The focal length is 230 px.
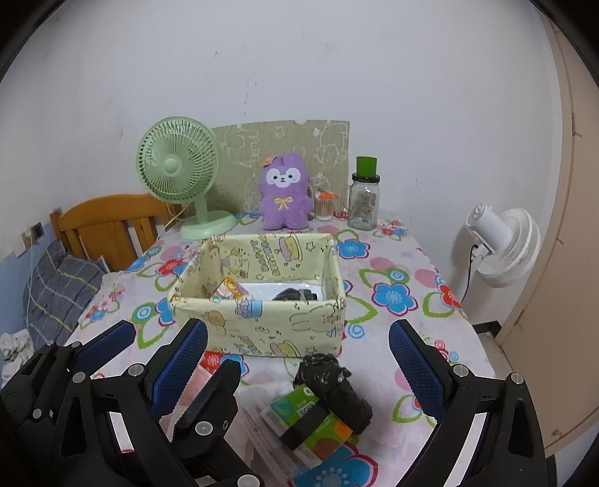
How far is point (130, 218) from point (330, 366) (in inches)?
34.47

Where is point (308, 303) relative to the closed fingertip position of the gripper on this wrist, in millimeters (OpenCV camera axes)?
(9, 8, 89)

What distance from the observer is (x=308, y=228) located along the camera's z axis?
1.964 ft

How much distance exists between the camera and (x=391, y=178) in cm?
64.0

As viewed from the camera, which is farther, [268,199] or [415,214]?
[415,214]

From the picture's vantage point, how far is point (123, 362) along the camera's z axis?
0.24 meters

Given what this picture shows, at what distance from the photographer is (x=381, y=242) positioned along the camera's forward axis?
1.711 feet

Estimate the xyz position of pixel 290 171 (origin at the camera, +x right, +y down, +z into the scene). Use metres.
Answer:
(-0.019, -0.226, 0.582)

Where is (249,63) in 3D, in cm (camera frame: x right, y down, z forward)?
(-13.9, -55.3, 47.9)

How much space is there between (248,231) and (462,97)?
31.88 inches

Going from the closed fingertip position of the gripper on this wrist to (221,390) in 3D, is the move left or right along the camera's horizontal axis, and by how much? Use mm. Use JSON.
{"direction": "left", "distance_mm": 34}

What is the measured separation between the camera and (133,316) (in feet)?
1.05

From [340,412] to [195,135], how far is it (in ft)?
1.77

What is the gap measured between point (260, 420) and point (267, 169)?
57.2 cm

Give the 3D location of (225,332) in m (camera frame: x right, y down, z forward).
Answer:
(-0.081, 0.084, 0.240)

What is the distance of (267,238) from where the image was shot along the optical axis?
0.35 metres

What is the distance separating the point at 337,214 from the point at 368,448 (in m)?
0.60

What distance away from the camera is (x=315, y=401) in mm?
189

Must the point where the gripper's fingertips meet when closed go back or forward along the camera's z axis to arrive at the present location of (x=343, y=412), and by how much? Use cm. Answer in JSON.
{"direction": "forward", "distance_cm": 5.0}

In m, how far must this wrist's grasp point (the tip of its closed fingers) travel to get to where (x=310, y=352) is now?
0.15

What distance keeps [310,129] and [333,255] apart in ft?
1.52

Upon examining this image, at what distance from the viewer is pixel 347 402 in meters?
0.18

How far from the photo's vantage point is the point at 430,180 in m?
0.63

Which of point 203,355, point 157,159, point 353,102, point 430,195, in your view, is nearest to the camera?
point 203,355

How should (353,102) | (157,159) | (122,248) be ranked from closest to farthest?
(157,159) → (353,102) → (122,248)

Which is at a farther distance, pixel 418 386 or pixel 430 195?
pixel 430 195

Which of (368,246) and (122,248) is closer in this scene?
(368,246)
